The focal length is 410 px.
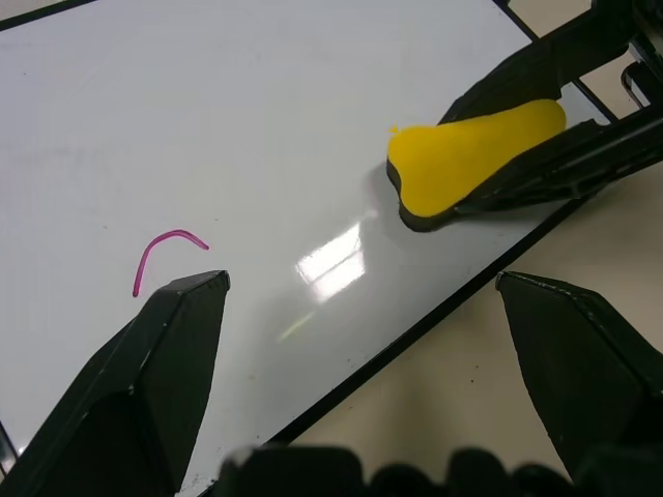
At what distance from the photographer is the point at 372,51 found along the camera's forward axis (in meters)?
0.194

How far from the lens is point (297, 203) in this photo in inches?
6.39

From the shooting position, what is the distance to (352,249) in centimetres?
15.9

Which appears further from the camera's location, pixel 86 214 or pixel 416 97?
pixel 416 97

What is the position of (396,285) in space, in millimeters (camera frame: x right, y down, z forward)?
(25, 13, 156)

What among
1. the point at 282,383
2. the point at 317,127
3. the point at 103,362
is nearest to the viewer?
the point at 103,362

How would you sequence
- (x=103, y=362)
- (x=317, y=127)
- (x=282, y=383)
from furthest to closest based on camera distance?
(x=317, y=127) > (x=282, y=383) > (x=103, y=362)

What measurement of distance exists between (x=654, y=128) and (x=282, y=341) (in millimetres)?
135

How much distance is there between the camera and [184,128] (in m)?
0.168

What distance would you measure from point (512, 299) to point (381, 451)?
2.78 inches

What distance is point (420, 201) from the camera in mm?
154

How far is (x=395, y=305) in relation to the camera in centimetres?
15.3

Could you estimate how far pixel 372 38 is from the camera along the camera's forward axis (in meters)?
0.197

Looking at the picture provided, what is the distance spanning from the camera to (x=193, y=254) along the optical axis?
14.9cm

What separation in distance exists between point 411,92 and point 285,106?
0.060 metres

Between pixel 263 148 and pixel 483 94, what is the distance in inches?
3.52

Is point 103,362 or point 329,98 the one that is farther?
point 329,98

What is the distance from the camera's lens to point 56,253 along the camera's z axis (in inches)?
5.63

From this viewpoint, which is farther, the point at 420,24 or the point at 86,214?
the point at 420,24

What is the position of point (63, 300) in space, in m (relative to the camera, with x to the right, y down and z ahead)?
(-0.092, 0.017, 0.138)

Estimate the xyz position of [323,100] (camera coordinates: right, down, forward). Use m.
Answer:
(-0.003, -0.067, 0.181)

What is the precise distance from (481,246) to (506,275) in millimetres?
66
